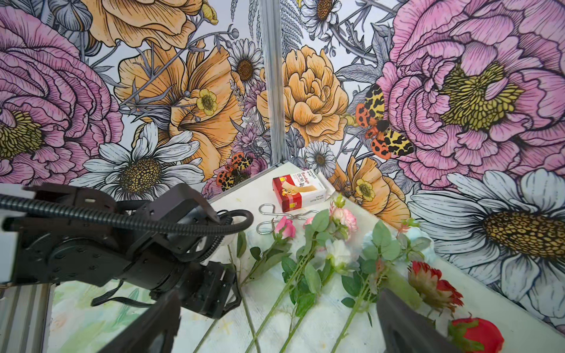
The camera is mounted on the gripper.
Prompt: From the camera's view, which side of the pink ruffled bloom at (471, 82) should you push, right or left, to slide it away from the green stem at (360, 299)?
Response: left

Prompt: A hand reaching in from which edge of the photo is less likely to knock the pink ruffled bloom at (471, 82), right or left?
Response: left

